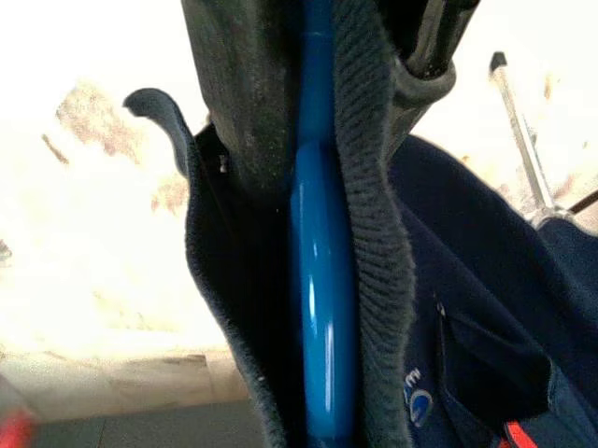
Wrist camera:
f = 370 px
The point at x=125, y=364 is it farther from camera than the point at x=152, y=161?
Answer: yes
The point at x=295, y=98 is it farther from camera than the point at x=68, y=39?
Answer: no
The point at x=55, y=92 is it farther from camera than the point at x=334, y=171?
Answer: yes
If I drew a straight line from the point at x=152, y=161 to the point at x=55, y=92, how long would it be? I need it in inches.
Answer: 7.9 in
What depth does the camera see the point at x=332, y=246 at? I need it in inches.
Answer: 2.5 in
